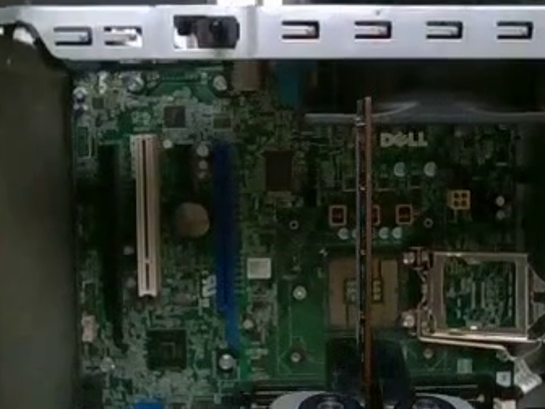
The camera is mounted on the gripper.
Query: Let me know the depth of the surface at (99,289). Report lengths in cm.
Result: Approximately 36.6 cm.
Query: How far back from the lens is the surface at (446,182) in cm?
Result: Approximately 35.2 cm.
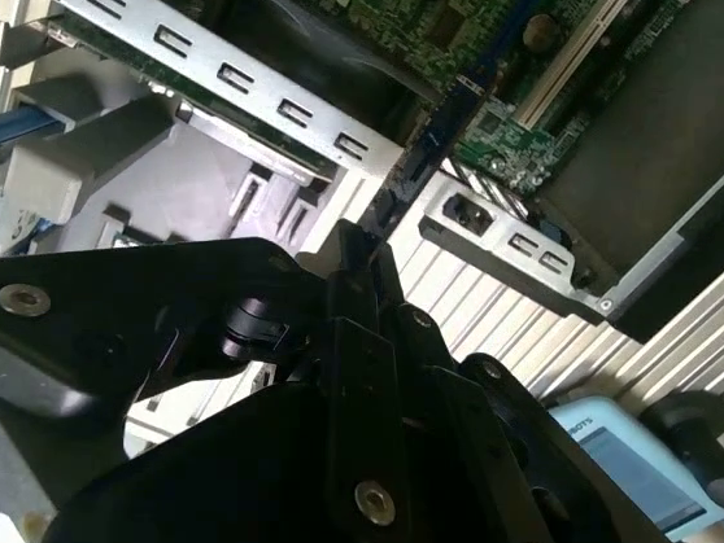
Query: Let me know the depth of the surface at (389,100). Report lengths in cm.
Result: Approximately 19.1 cm.
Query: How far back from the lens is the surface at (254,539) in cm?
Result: Approximately 6.0 cm.
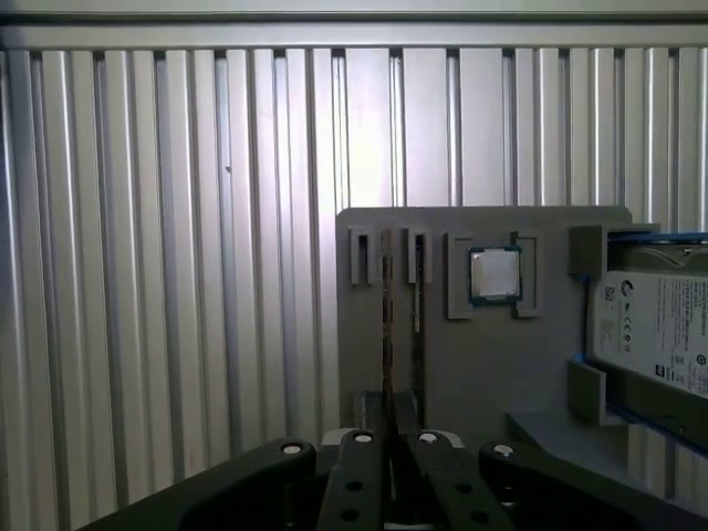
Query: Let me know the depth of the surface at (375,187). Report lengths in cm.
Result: Approximately 29.7 cm.
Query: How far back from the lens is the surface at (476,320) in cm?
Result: Approximately 29.7 cm.
